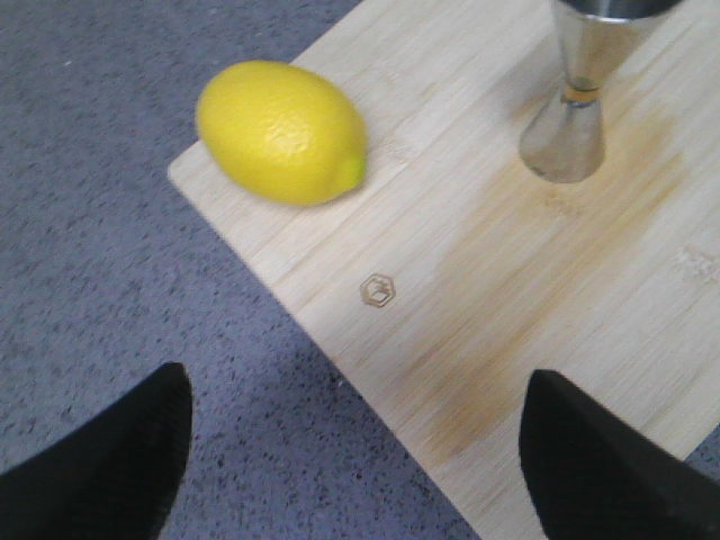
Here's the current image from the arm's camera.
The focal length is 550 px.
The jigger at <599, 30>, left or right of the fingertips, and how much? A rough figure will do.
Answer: right by 8cm
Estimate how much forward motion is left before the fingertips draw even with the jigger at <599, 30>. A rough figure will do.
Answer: 9cm
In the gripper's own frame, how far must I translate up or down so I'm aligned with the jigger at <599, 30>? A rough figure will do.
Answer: up by 7cm
